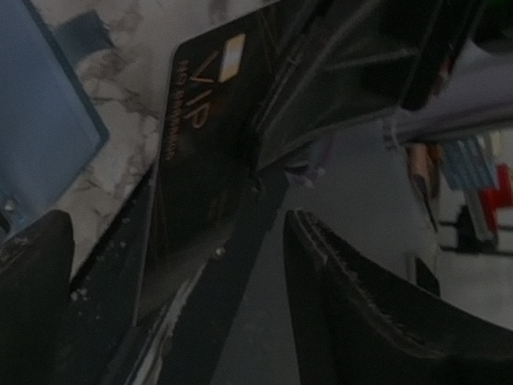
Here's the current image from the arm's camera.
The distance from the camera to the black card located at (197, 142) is 0.147 metres.
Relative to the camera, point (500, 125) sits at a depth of 0.777 metres.
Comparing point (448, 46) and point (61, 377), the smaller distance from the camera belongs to point (448, 46).
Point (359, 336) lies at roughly 0.084 metres from the camera.
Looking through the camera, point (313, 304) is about 0.114 metres away.
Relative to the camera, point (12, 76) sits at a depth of 0.255 metres.
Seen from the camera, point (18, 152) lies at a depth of 0.255 metres.
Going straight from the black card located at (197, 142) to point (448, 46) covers 0.108 metres.
